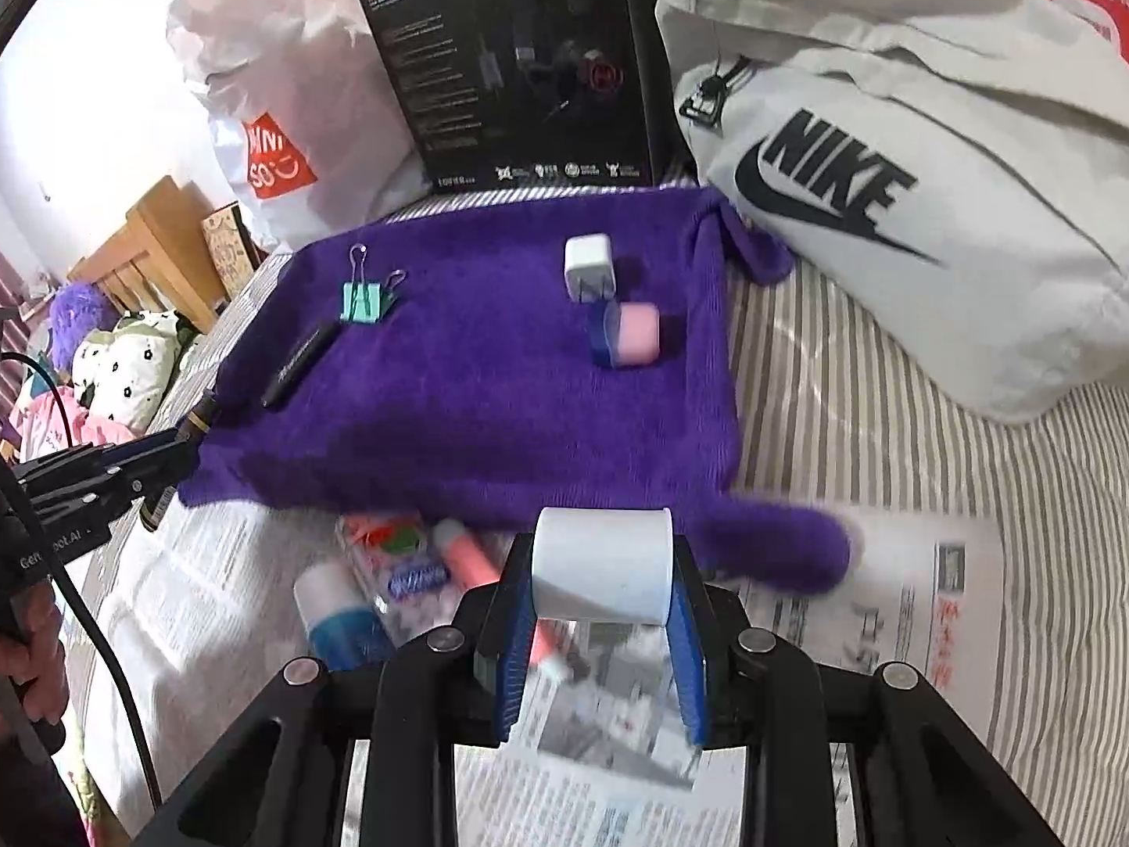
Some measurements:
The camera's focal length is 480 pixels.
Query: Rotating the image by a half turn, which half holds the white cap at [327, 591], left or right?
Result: right
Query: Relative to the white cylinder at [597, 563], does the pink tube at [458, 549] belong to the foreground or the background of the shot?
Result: the background
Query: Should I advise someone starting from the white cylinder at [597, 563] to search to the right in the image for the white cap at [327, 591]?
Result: no
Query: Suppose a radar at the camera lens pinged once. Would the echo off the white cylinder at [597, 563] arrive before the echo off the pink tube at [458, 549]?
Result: yes
